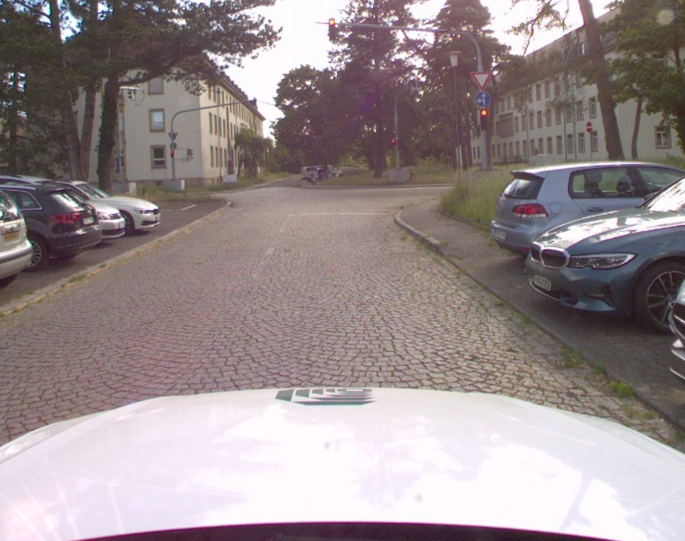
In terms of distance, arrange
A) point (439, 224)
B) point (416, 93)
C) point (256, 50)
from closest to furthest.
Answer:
1. point (439, 224)
2. point (256, 50)
3. point (416, 93)

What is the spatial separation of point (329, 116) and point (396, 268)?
1711 inches

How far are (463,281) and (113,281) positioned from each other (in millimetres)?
5116

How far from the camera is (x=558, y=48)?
2440 centimetres

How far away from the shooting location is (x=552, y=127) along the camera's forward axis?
236 ft

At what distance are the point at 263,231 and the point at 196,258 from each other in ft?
13.0

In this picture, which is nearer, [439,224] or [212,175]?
[439,224]

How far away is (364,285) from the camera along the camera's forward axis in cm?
768

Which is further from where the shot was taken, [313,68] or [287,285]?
[313,68]

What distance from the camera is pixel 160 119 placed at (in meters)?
54.3

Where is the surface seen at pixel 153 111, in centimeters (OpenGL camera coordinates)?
(-1813, 1483, -5376)

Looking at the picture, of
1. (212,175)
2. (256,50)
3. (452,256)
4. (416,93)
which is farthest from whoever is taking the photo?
(212,175)

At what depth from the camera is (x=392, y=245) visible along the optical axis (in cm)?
1167

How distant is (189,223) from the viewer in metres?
18.6

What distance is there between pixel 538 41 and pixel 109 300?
26140 millimetres

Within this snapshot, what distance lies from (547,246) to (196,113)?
52485 mm

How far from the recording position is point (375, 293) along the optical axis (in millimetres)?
7246

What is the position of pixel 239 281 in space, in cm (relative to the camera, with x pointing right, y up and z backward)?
(-144, -13, -825)

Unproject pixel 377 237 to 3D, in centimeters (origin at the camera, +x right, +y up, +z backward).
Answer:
(72, 72, -1287)

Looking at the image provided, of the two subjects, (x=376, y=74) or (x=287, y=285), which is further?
(x=376, y=74)

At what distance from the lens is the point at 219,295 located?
737cm

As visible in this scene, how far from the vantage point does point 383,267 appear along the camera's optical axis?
9.13 meters

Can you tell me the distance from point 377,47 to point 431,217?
3329 cm
